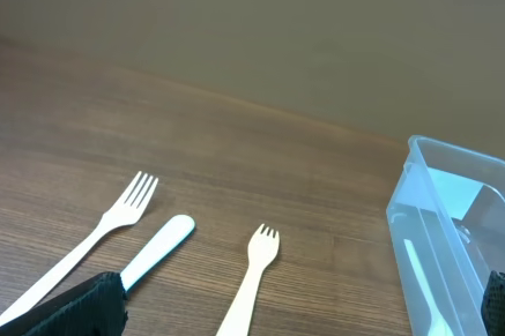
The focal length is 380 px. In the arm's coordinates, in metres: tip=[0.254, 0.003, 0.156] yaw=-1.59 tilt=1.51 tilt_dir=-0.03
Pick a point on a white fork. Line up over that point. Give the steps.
White fork: at (124, 214)
Where the gripper would land: below the image
Offset right in the image ≈ -0.116 m
Offset up in the image ≈ 0.194 m
Image right, in the arm's axes = (cos(yaw), sin(yaw)) = (cos(-1.59), sin(-1.59)) = (-0.019, -1.000)
Image up, in the arm's axes = (-sin(yaw), cos(yaw)) = (1.000, -0.019)
Move = offset right * image right + offset up * image up = -0.116 * (-0.019, -1.000) + 0.194 * (1.000, -0.019) = (0.196, 0.112) m
Goal = tip + move = (0.254, 0.003) + (0.196, 0.112) = (0.450, 0.115) m
Distance to move = sqrt(0.196^2 + 0.112^2) = 0.226 m
Lined up before moving (within 0.02 m)? 0.226 >= 0.02, so no
